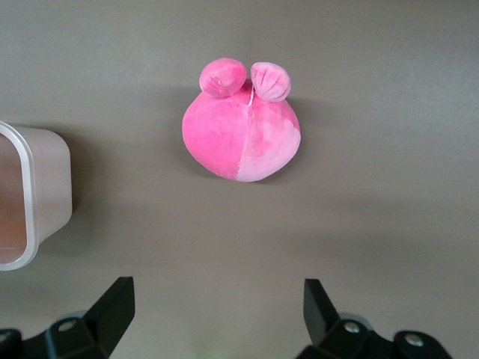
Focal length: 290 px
Which one, up or down in the camera frame, makes the tool point straight at the toy at (242, 134)?
Answer:
Up.
Must the end effector translate rightward to align with the toy at (242, 134)? Yes or no?
Answer:
Yes.
how far away is the toy at (242, 134) from the camera in this shot
Answer in mm.
Answer:
392 millimetres.
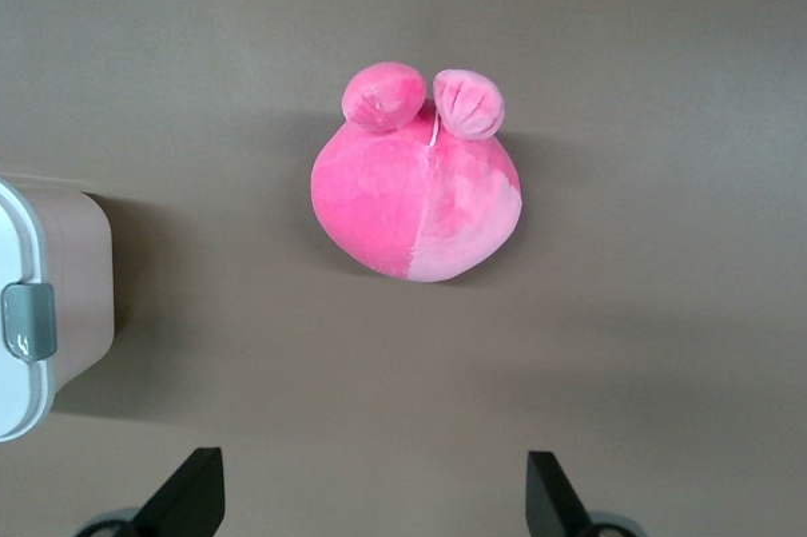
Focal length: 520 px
Which one, up or down in the camera frame, makes the tool point straight at the toy at (416, 193)?
Answer:
Up.
Must the end effector translate rightward to align with the toy at (416, 193)? Yes or no?
Answer:
Yes.
how far away is the toy at (416, 193) from the camera in this shot
Answer in mm.
Answer:
397 millimetres.
